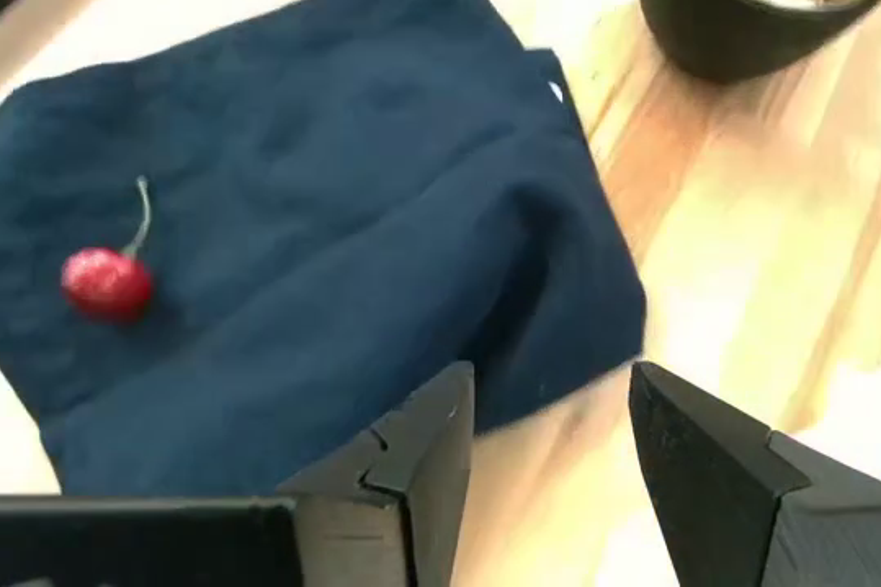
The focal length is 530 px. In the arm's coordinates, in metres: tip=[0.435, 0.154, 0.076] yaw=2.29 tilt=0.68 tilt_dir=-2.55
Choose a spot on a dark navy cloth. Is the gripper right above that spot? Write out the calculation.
Dark navy cloth: at (314, 211)
Where the gripper would land: (521, 423)
Offset right in the image ≈ -0.075 m
Offset up in the image ≈ 0.074 m
Image right, in the arm's axes = (cos(yaw), sin(yaw)) = (cos(2.29), sin(2.29)) = (-0.659, 0.752)
Image up, in the arm's axes = (-sin(yaw), cos(yaw)) = (-0.752, -0.659)
Move = offset right × image right + offset up × image up = -0.075 × (-0.659, 0.752) + 0.074 × (-0.752, -0.659) = (-0.006, -0.105) m
Target = tip + move = (0.435, 0.154) + (-0.006, -0.105) = (0.429, 0.049) m
Length of the move = √((-0.006)² + (-0.105)²) = 0.105 m
Lined up (within 0.02 m)? 0.105 ≥ 0.02, so no
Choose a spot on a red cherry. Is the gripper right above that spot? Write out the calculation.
Red cherry: at (107, 280)
Where the gripper would land: (521, 423)
Offset right in the image ≈ -0.135 m
Offset up in the image ≈ 0.042 m
Image right, in the arm's axes = (cos(yaw), sin(yaw)) = (cos(2.29), sin(2.29)) = (-0.659, 0.752)
Image up, in the arm's axes = (-sin(yaw), cos(yaw)) = (-0.752, -0.659)
Move = offset right × image right + offset up × image up = -0.135 × (-0.659, 0.752) + 0.042 × (-0.752, -0.659) = (0.057, -0.129) m
Target = tip + move = (0.435, 0.154) + (0.057, -0.129) = (0.492, 0.025) m
Length of the move = √(0.057² + (-0.129)²) = 0.141 m
Lined up (within 0.02 m)? 0.141 ≥ 0.02, so no
